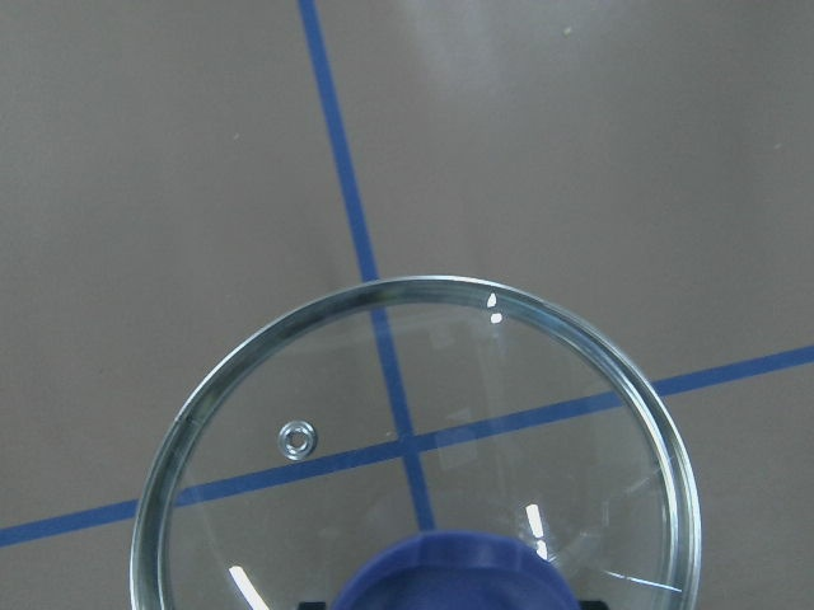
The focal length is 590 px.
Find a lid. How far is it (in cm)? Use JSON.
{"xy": [400, 409], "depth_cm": 35.3}
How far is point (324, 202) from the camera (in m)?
0.357
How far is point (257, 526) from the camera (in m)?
0.345
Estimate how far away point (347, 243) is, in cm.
35.7
